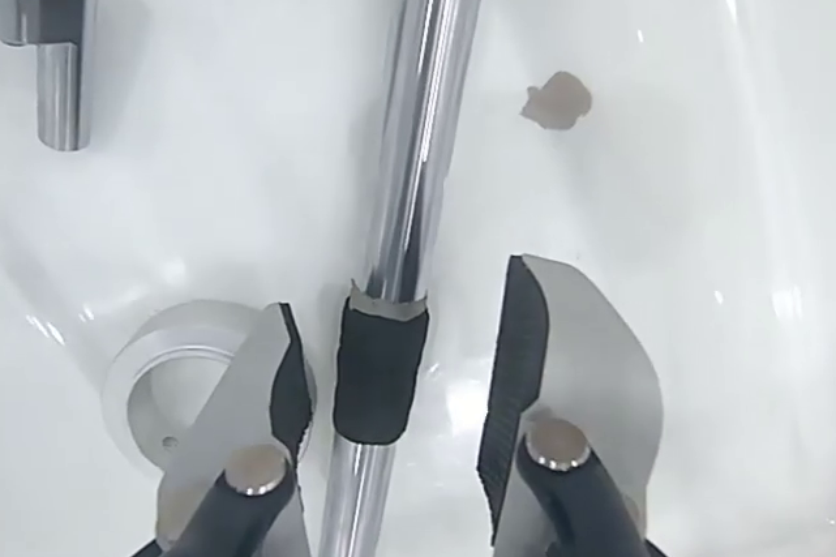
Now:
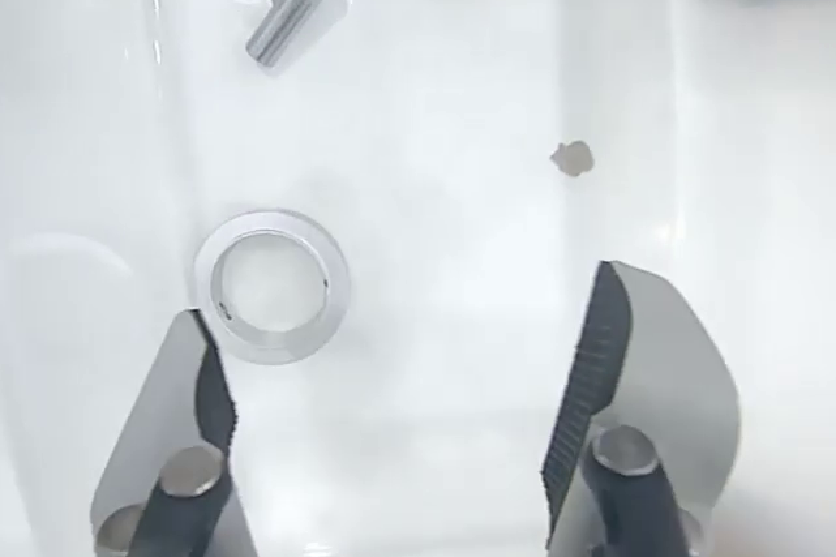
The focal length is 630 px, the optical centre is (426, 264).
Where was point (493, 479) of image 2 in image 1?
hidden
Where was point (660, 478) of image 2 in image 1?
on the gripper
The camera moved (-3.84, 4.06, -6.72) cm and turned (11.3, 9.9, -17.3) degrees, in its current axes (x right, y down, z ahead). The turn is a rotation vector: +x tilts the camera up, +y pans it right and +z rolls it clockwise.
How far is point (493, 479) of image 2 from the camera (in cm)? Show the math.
Match in image 1: hidden, so can't triangulate
Estimated depth ≈ 22.8 cm
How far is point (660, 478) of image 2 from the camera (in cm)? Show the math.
Match in image 1: it moves with the camera, so can't triangulate
Estimated depth ≈ 8.0 cm
